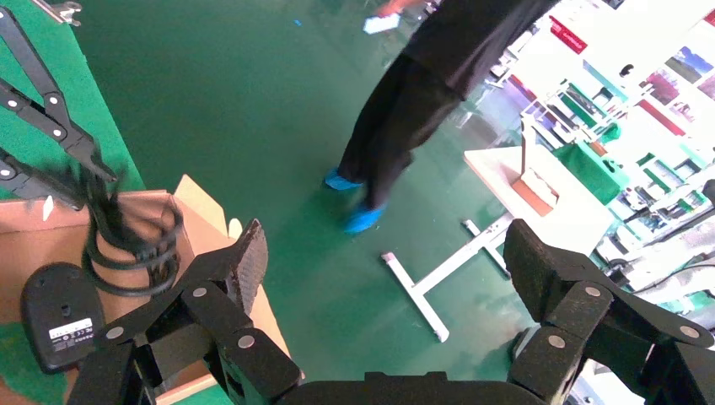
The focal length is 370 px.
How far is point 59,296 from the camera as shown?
36.5 centimetres

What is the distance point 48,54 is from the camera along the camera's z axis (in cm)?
59.8

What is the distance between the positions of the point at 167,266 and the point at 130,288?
4.8 cm

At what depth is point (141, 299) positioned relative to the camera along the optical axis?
432 mm

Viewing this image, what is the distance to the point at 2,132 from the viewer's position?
1.555ft

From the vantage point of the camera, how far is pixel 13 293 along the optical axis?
1.216ft

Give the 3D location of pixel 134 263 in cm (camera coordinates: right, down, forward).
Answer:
(-26.7, 6.8, 43.3)

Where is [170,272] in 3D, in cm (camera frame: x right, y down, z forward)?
(-23.6, 8.3, 45.6)

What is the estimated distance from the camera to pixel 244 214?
1639mm

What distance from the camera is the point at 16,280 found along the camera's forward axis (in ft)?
1.24

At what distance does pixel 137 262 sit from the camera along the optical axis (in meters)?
0.44

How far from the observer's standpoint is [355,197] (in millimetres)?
2157

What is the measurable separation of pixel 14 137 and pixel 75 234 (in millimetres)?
170

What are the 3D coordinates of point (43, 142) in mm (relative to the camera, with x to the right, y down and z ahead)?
(-431, -88, 496)

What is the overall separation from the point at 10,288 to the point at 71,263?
0.181 feet

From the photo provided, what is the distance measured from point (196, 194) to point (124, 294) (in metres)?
0.19
